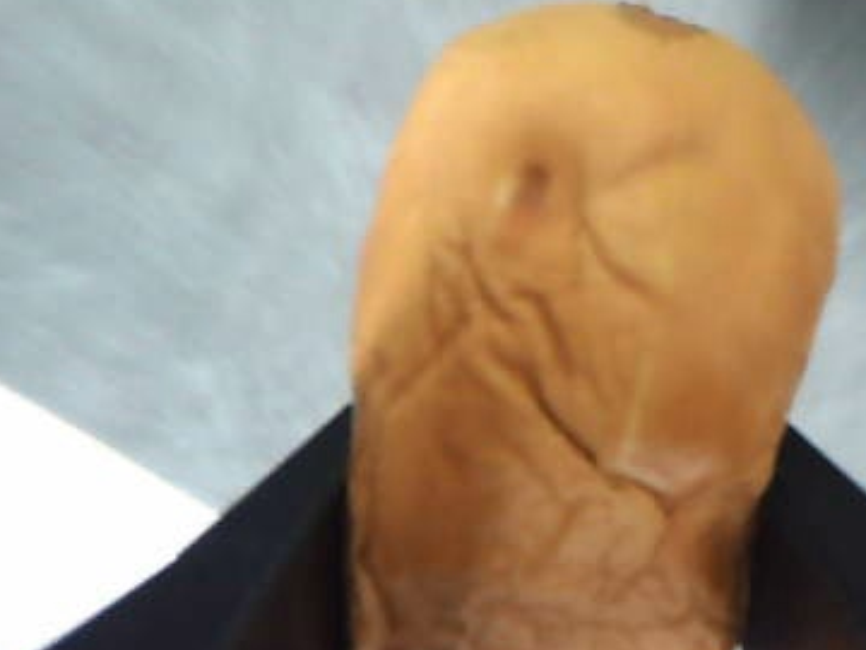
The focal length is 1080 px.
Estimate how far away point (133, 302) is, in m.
0.269
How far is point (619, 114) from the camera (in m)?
0.093
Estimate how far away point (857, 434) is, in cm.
22.8
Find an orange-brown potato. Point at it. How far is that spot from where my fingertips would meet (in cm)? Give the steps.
Where the fingertips would meet: pixel (547, 435), depth ≈ 12.3 cm
Orange-brown potato: pixel (597, 273), depth ≈ 9.2 cm
Forward = object depth − fingertip depth = 9.2 − 12.3 = -3.1 cm
Right of the fingertips ≈ 0.4 cm
Down from the fingertips ≈ -2.1 cm
Straight-line distance = √(forward² + right² + down²) = √((-3.1)² + 0.4² + (-2.1)²) = 3.8 cm
